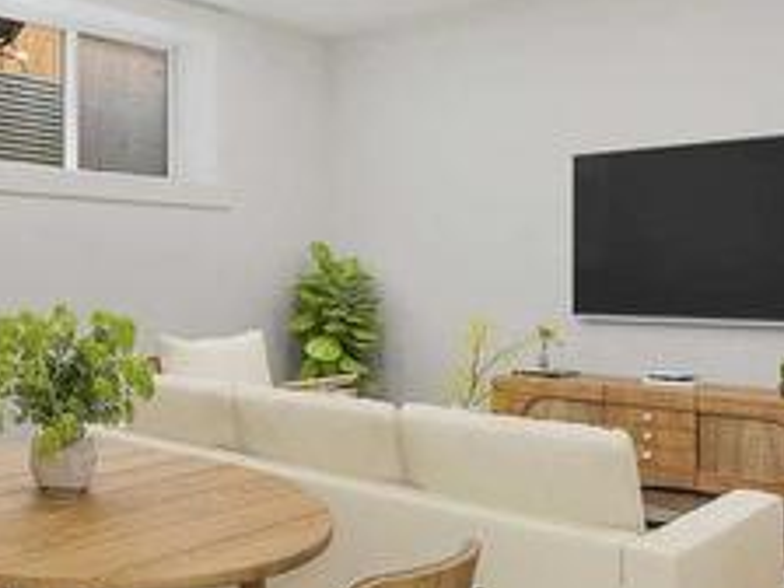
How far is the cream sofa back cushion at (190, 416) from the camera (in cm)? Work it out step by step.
Edges: (131, 422), (237, 437)
Real span ≈ 34.6 cm
Span in pixels = √((237 − 131)² + (437 − 422)²) = 107 px
Focal length ≈ 940 px
Distance = focal length × real span ÷ span in pixels = 940 × 34.6 ÷ 107 = 304.0 cm
